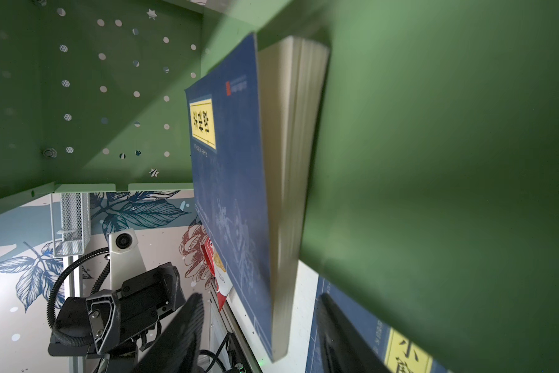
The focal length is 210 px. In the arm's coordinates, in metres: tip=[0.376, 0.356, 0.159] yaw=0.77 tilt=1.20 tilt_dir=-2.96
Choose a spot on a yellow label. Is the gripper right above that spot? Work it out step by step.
Yellow label: pixel (406, 359)
Going straight down, the gripper lands at: (267, 301)
Error right in the image: about -0.012 m (measured parallel to the ground, though from here the point appears right of the landing spot)
Error up in the image: about -0.068 m
Image right, in the arm's axes = (cos(yaw), sin(yaw)) = (cos(0.77), sin(0.77)) = (0.718, 0.696)
Image up, in the arm's axes = (-sin(yaw), cos(yaw)) = (-0.696, 0.718)
Move = error right * image right + error up * image up = -0.012 * (0.718, 0.696) + (-0.068) * (-0.696, 0.718) = (0.039, -0.057) m
New position = tip + move = (0.376, 0.356) + (0.039, -0.057) = (0.415, 0.299) m
Length of the move = sqrt(0.039^2 + (-0.057)^2) = 0.069 m
Lined up (within 0.02 m)? 0.069 >= 0.02, so no
